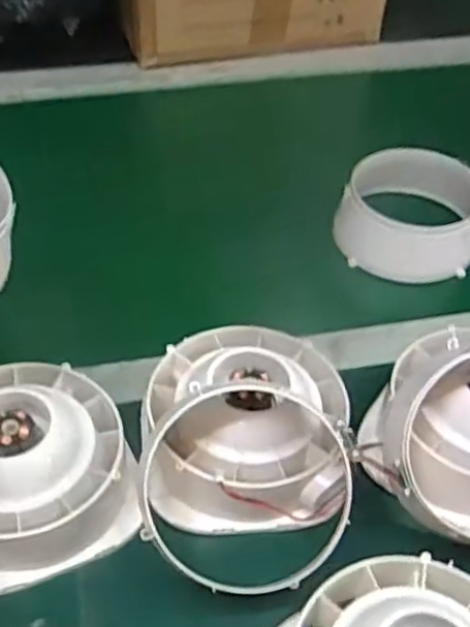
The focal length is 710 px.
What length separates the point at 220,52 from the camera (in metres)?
0.854

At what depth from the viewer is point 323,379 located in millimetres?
479

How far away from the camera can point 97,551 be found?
1.376ft

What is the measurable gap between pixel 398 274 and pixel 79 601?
0.381 metres

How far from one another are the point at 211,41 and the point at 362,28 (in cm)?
17.8

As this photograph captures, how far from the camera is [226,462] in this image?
1.386 feet

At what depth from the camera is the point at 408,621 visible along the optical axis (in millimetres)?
332

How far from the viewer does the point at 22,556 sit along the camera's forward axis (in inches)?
15.91

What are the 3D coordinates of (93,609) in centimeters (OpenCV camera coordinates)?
(-8.5, 17.8, 39.8)

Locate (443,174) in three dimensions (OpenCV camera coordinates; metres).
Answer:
(0.182, -0.115, 0.661)

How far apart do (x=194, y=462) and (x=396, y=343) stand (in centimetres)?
19.8

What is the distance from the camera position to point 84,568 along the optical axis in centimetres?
41.1

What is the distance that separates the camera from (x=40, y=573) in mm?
407

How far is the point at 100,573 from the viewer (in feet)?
1.351

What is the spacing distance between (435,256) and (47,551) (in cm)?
40.2

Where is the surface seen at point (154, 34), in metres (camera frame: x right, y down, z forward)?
(-0.086, -0.282, 0.816)

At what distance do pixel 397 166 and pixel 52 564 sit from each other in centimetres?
46.9
